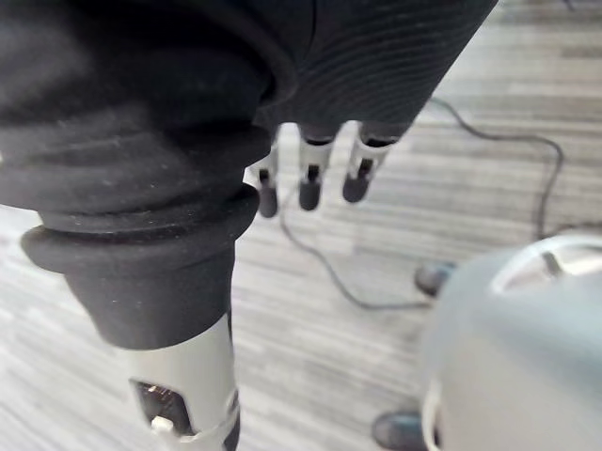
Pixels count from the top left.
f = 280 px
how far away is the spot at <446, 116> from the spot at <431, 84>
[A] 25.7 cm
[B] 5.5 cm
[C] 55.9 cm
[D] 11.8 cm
C
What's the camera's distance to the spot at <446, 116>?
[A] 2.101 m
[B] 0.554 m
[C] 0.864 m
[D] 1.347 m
B
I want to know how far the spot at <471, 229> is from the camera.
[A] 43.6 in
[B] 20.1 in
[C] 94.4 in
B
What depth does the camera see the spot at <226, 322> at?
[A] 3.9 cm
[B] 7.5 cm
B
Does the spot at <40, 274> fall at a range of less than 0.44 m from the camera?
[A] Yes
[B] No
B
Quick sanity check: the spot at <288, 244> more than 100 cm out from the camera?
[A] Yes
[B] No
B
